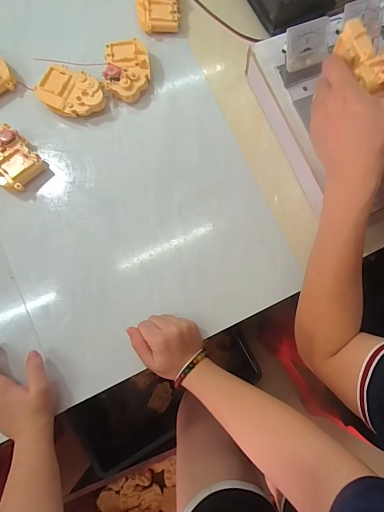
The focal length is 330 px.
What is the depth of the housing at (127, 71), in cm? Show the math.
Edge pixels: (128, 40), (128, 103)
Actual size ≈ 10.5 cm
Apparent size = 103 - 40 = 63 px
Distance from the camera = focal length * actual size / apparent size = 330 * 10.5 / 63 = 55.0 cm
